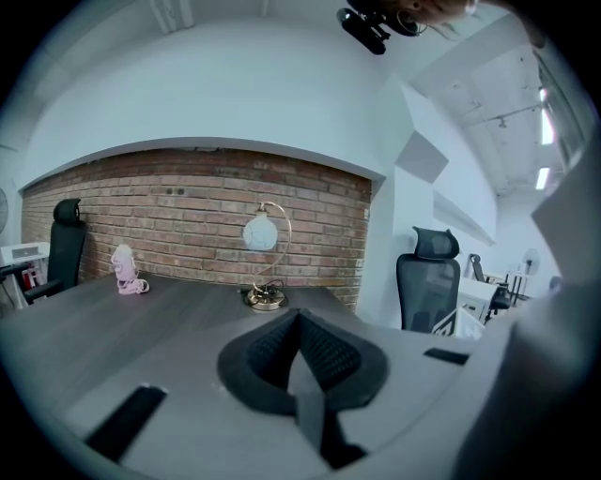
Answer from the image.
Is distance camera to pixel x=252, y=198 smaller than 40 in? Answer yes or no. Yes
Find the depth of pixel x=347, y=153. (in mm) Around 616 mm.
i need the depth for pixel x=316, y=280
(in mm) That's 768 mm.
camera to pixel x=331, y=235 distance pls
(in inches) That's 30.4 in.
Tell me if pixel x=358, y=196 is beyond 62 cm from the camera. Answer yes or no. Yes
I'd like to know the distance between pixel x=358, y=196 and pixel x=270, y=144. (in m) That's roughly 0.565 m.
